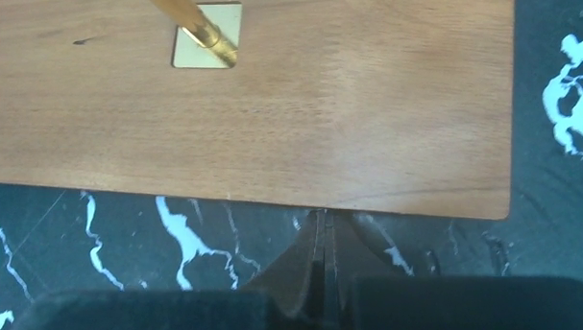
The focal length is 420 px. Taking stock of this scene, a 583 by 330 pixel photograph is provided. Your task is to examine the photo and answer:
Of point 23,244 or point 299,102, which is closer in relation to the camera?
point 299,102

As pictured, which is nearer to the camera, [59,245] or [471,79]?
[471,79]

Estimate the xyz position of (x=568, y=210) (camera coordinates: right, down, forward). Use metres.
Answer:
(0.094, 0.016, 0.132)

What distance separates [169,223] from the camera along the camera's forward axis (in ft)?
0.567

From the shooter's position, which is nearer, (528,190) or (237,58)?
(528,190)

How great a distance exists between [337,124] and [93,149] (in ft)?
0.326

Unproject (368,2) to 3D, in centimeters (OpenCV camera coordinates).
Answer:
(2.8, -5.9, 15.0)

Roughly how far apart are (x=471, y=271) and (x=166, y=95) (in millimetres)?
130

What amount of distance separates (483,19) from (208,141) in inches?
4.24

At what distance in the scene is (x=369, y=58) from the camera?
0.482 ft

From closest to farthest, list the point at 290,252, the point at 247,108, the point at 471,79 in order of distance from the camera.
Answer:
the point at 290,252 < the point at 471,79 < the point at 247,108

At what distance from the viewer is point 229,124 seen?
15.8 cm

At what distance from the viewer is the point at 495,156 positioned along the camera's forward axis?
131 millimetres

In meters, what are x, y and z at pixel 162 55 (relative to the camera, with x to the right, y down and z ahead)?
(-0.050, -0.043, 0.169)

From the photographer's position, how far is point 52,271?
0.185 m

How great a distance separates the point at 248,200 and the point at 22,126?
10.5 centimetres

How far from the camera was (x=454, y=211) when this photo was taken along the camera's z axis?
0.443ft

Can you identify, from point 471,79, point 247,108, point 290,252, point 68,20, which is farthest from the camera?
point 68,20

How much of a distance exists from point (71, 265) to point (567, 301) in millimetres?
192

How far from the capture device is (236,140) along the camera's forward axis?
0.514 feet

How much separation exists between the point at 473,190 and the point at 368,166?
0.036 meters

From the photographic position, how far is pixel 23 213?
19.3 centimetres

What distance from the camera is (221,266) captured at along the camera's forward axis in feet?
0.539
